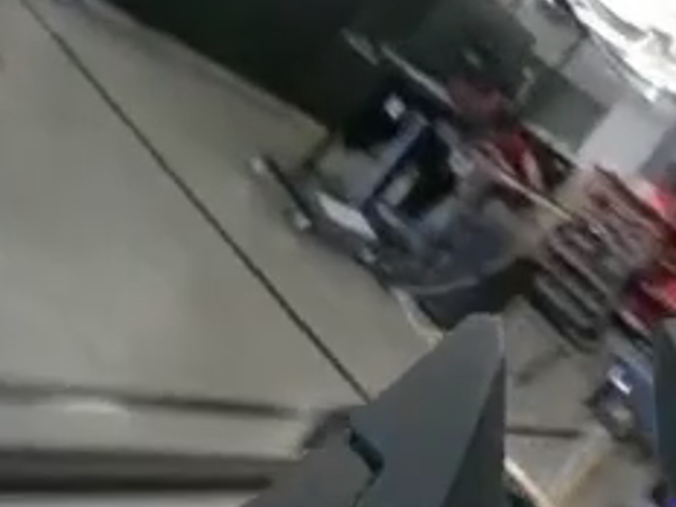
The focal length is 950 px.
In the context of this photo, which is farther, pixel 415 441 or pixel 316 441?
pixel 316 441

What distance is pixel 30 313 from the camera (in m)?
2.086

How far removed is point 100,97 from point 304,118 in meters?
1.059

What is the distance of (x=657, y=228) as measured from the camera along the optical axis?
142.18 inches

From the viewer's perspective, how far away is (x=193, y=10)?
3.983m

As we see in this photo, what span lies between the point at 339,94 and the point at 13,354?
2.575 metres

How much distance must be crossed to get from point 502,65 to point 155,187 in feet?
5.715

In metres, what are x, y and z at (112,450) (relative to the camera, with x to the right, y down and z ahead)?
(-0.122, 0.108, 0.559)

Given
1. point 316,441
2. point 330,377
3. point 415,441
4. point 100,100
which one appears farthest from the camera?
point 100,100

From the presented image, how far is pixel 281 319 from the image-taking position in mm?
2811

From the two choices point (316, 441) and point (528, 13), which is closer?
point (316, 441)

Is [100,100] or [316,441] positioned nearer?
[316,441]

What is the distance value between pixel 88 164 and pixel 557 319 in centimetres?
195.4

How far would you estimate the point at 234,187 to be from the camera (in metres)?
3.524

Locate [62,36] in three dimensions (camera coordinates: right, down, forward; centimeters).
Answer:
(-102.5, -83.2, 375.4)

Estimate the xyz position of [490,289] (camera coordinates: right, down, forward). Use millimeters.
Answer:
(599, 139, 3629)

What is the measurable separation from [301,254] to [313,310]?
0.399 meters

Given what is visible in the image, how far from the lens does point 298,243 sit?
11.347ft

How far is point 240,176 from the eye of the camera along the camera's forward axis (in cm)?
367.1

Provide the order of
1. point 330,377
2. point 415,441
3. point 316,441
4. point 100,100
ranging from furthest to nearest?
point 100,100
point 330,377
point 316,441
point 415,441

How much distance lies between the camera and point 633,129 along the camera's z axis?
392.0 centimetres

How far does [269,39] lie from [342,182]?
714 millimetres

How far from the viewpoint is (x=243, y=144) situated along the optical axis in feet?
13.127
